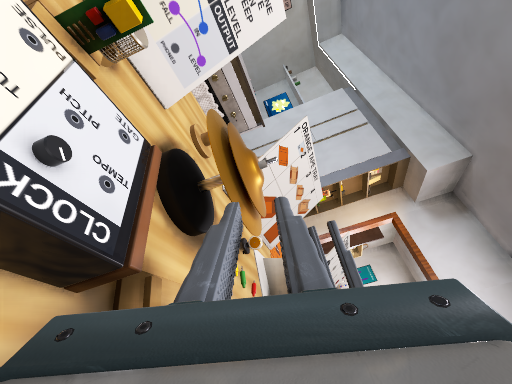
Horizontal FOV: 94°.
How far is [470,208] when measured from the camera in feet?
9.618

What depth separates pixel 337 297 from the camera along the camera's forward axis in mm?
71

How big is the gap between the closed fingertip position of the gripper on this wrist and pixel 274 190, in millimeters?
524

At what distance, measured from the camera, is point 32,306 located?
14.2 cm

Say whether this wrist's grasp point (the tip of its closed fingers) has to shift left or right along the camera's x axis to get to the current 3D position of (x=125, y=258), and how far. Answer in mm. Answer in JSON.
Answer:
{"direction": "left", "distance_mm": 88}

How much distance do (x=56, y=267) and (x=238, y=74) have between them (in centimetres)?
149.7

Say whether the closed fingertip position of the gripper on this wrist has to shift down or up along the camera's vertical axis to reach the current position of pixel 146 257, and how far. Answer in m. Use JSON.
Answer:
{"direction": "down", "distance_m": 0.051}

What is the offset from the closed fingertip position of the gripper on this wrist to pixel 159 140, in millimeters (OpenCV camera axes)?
(-150, -97, 158)

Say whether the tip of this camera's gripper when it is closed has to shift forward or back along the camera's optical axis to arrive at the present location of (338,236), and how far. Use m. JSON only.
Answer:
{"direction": "forward", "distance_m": 0.120}

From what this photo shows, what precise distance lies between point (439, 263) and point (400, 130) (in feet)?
5.481

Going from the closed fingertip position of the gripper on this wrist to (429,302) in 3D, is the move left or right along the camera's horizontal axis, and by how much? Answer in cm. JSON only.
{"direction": "right", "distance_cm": 4.5}

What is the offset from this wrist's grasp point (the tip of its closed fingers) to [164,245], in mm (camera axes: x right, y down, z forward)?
(-112, 46, 79)

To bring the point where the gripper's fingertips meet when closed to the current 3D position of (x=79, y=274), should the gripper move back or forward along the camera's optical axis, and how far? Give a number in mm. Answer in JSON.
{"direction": "back", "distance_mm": 58}

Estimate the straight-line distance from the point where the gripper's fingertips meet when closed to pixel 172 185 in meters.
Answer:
0.155

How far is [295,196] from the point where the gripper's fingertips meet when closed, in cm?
63.3

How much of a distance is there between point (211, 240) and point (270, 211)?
0.640 m

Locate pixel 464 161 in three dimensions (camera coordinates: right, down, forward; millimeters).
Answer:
(2321, -340, 2660)

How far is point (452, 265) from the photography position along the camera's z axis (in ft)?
8.889

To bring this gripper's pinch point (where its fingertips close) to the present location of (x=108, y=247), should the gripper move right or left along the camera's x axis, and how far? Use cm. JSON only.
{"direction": "left", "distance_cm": 9.2}

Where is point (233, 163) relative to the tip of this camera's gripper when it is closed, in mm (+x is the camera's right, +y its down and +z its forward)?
(-32, -55, 109)
